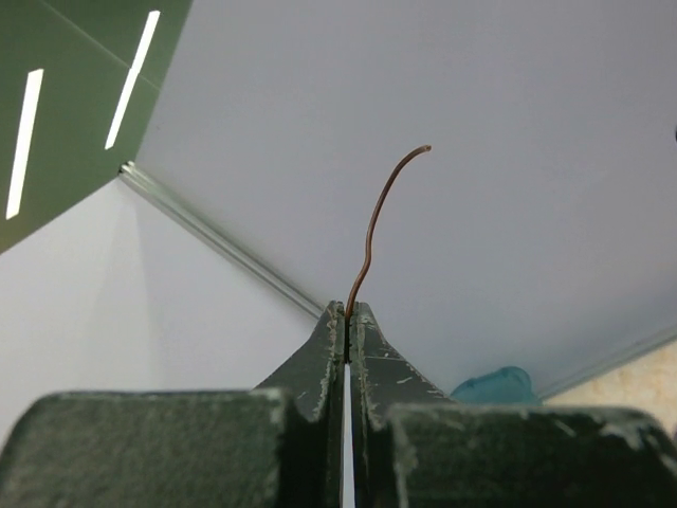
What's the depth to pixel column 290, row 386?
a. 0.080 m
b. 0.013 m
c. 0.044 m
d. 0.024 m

a

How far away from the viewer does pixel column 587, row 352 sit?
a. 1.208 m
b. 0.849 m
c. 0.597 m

b

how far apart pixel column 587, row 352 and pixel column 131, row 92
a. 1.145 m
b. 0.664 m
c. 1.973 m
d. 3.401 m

d

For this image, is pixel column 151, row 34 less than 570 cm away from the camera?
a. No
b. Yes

b

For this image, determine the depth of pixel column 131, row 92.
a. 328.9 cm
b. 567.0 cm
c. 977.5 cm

a

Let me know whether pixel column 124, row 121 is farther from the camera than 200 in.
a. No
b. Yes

a

